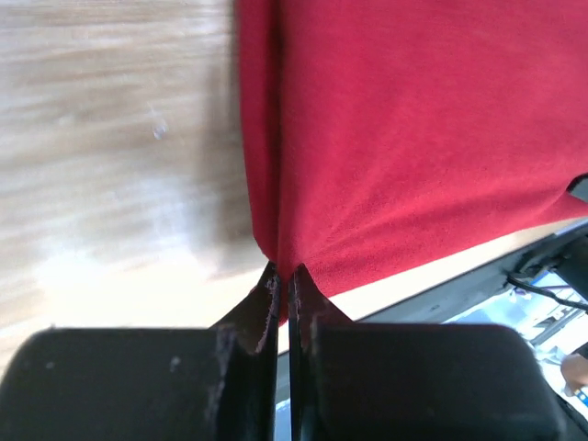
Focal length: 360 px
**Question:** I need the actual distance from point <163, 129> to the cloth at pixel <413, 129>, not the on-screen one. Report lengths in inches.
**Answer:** They're about 3.8 in apart.

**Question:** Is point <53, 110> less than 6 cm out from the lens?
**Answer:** No

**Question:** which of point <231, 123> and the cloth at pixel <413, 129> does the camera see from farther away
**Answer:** The cloth at pixel <413, 129>, by depth.

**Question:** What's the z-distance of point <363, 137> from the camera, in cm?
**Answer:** Looks like 13.7 cm.

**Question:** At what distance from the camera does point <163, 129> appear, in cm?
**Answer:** The camera is 10.8 cm from point <163, 129>.

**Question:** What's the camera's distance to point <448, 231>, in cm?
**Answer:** About 21.4 cm.

